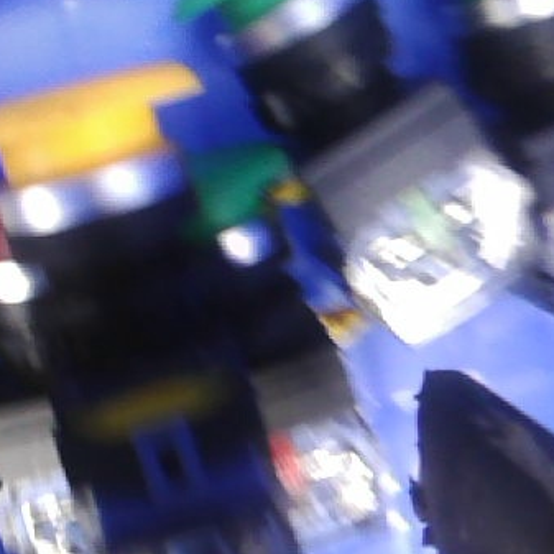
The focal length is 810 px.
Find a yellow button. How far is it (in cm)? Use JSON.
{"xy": [73, 130], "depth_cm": 11.3}
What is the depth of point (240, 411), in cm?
12.0
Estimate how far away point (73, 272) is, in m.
0.12
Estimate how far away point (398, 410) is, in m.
0.20
